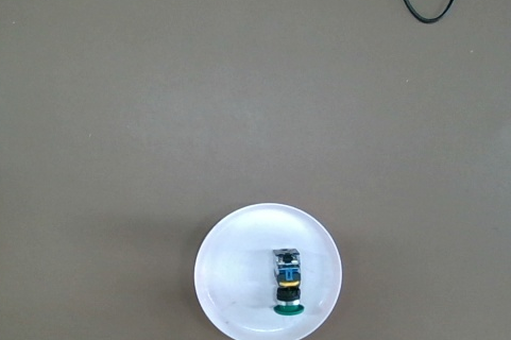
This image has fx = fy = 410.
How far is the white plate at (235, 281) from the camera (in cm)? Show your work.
Real span ≈ 18.6 cm
Edges: (203, 242), (333, 307)
Span in pixels = √((333 − 203)² + (307 − 242)²) = 145 px
Distance from the camera = focal length × real span ÷ span in pixels = 410 × 18.6 ÷ 145 = 52.6 cm
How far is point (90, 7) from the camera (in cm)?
49.5
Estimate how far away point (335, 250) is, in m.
0.517
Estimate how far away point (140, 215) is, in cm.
52.8
